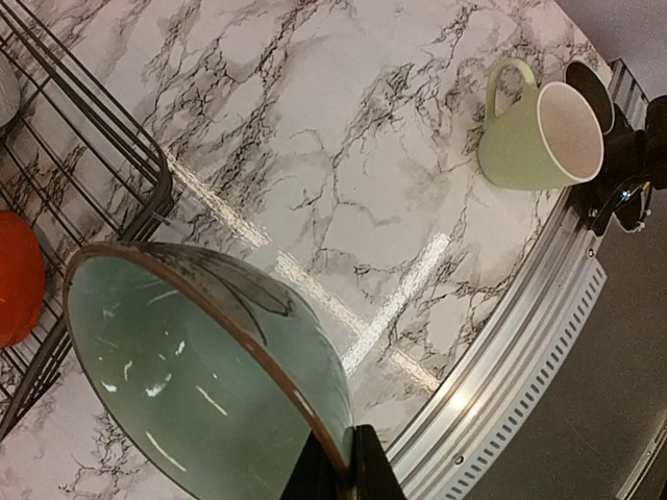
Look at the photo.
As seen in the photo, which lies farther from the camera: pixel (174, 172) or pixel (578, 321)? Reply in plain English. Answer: Pixel (578, 321) sits farther back.
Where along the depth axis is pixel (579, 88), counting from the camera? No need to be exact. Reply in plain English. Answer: Its depth is about 11 in.
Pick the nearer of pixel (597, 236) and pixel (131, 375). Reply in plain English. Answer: Pixel (131, 375), it seems.
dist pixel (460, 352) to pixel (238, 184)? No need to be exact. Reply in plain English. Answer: 10 in or so.
